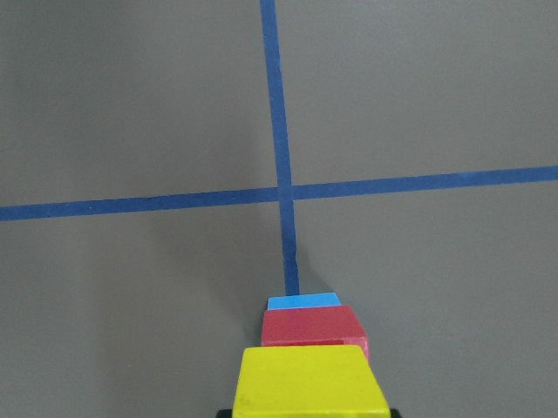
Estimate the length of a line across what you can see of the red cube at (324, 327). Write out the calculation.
Actual span ≈ 5.8 cm
Opposite edges: (263, 320), (366, 333)
Span in pixels = √((366 − 263)² + (333 − 320)²) = 104 px
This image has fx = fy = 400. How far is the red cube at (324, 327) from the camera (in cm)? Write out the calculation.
Depth = focal length × actual span ÷ span in pixels = 400 × 5.8 ÷ 104 = 22.3 cm
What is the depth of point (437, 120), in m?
0.277
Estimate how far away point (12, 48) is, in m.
0.274
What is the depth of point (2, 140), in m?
0.280
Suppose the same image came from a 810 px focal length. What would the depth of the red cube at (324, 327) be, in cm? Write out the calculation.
Depth = focal length × actual span ÷ span in pixels = 810 × 5.8 ÷ 104 = 45.2 cm
